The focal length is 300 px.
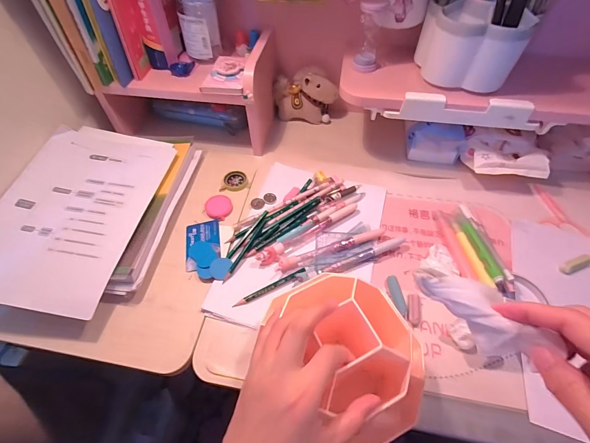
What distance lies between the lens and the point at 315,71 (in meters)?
0.590

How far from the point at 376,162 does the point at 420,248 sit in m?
0.200

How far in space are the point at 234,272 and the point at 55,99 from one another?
507mm

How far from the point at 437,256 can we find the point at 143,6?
0.606 meters

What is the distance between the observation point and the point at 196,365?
1.211 feet

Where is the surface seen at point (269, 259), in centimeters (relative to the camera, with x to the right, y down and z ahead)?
(-3.9, 5.7, 44.2)

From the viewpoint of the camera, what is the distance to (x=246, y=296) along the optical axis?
0.412 m

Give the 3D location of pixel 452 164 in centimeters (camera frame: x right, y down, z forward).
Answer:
(29.7, -10.8, 57.1)

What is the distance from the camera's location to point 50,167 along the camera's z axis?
0.478 m

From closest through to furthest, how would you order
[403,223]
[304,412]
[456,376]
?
[304,412]
[456,376]
[403,223]

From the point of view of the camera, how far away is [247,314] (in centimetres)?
40.6

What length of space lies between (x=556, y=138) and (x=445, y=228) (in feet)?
0.962

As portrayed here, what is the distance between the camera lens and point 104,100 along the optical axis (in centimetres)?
54.8

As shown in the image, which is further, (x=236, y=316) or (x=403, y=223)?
(x=403, y=223)

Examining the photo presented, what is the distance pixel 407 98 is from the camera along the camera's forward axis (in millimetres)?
456

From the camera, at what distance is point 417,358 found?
33.7cm

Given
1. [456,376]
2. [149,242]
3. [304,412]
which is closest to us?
[304,412]

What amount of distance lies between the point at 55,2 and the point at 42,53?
105mm

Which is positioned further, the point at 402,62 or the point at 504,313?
the point at 402,62

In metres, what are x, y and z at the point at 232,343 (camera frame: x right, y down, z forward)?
(-0.082, 0.158, 0.388)

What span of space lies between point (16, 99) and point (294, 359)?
61.0 centimetres

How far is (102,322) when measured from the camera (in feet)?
1.304

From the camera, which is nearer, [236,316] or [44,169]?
[236,316]
